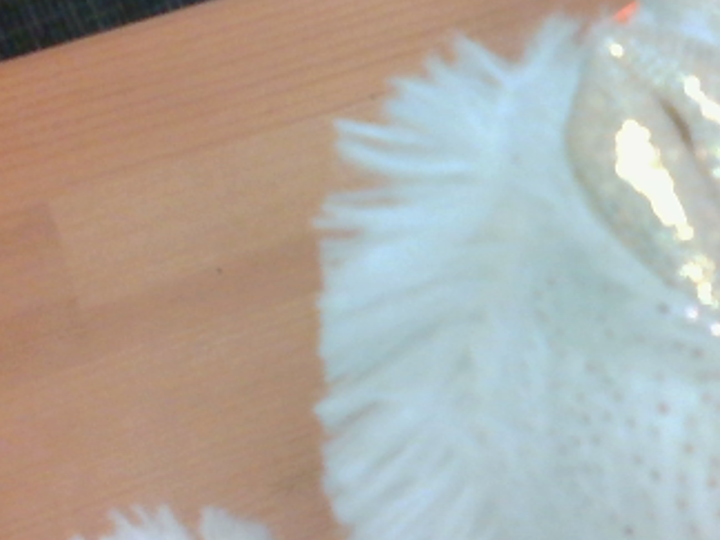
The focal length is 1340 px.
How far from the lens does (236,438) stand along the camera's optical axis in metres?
0.394

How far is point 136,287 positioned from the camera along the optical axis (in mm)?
398

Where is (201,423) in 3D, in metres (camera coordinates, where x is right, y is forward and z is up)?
(-0.045, 0.394, -0.044)

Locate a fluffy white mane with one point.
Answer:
[458,358]

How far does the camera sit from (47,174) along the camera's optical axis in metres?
0.402

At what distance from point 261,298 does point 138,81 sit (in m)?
0.075

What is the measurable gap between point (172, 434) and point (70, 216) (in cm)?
7.0

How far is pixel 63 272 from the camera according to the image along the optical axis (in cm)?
39.9

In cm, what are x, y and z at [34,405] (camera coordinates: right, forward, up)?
(-9.2, 39.6, -3.8)

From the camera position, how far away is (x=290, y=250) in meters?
0.396

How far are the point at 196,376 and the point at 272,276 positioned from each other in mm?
36

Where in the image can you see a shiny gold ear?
(650,192)

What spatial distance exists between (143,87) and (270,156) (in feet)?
0.141

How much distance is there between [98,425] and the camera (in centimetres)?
39.4

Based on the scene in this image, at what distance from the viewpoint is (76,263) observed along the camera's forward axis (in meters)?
0.399

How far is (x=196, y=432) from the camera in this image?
394mm
